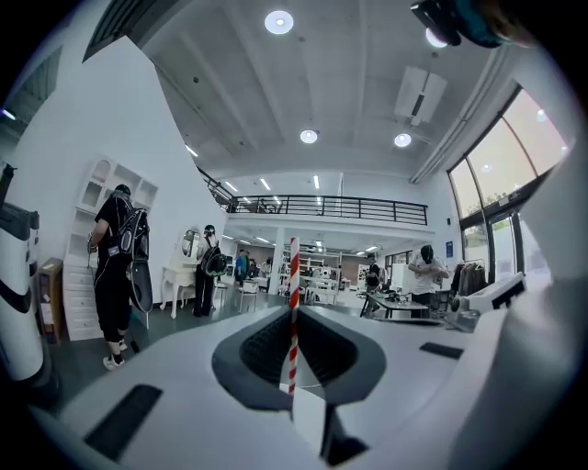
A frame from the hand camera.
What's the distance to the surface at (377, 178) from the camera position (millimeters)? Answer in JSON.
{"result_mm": 4819}
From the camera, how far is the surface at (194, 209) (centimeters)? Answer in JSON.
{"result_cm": 237.3}
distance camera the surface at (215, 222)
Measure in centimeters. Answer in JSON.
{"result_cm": 308.4}
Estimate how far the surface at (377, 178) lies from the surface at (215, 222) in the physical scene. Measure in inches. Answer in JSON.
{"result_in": 231.8}
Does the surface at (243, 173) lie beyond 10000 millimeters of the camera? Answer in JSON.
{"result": false}
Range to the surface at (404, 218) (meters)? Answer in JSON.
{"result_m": 4.031}
